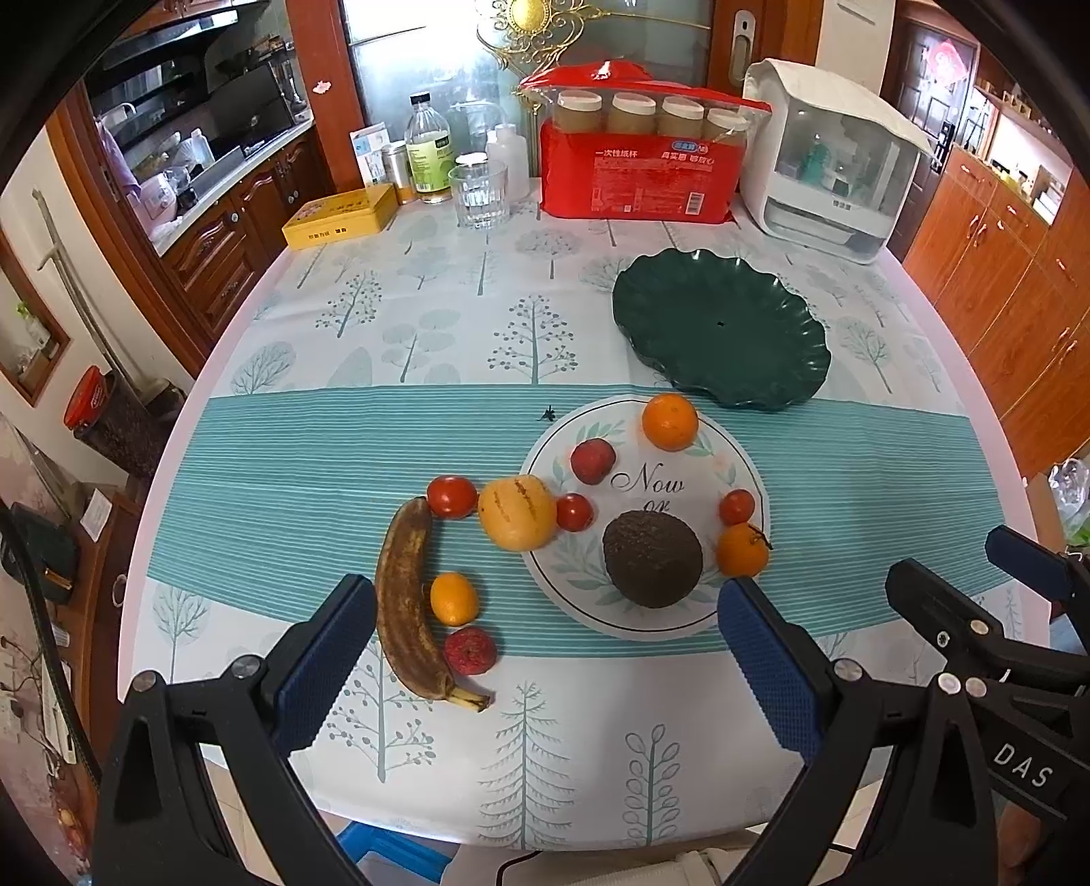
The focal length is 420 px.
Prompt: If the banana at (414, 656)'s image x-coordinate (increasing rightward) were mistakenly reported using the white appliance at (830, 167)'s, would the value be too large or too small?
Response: too large

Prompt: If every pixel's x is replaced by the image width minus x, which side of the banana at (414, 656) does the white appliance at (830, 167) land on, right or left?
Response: left

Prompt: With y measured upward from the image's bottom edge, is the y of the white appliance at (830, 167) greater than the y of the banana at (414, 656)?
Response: yes

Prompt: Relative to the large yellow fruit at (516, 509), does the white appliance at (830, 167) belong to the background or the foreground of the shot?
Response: the background

